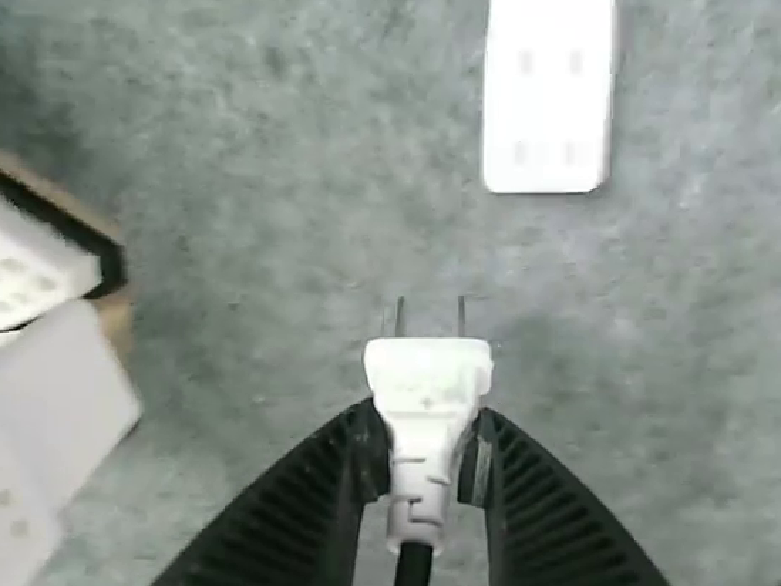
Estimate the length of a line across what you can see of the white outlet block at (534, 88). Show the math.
Real size ≈ 3.1 cm
Opposite edges: (484, 88), (612, 88)
Size in pixels = 612 - 484 = 128 px
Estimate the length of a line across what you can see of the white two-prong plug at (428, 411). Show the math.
Real size ≈ 3.6 cm
Opposite edges: (428, 337), (428, 544)
Size in pixels = 544 - 337 = 207 px
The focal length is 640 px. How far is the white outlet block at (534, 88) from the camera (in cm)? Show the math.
Distance = focal length × real size / size in pixels = 640 × 3.1 / 128 = 15.5 cm
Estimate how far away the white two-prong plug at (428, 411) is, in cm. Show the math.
Distance = focal length × real size / size in pixels = 640 × 3.6 / 207 = 11.1 cm
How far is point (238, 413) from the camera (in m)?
0.223
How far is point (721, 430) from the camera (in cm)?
22.4
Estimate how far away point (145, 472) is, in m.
0.236
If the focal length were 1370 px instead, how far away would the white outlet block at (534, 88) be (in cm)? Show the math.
Distance = focal length × real size / size in pixels = 1370 × 3.1 / 128 = 33.2 cm
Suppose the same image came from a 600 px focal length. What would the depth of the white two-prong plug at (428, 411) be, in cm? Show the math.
Distance = focal length × real size / size in pixels = 600 × 3.6 / 207 = 10.4 cm
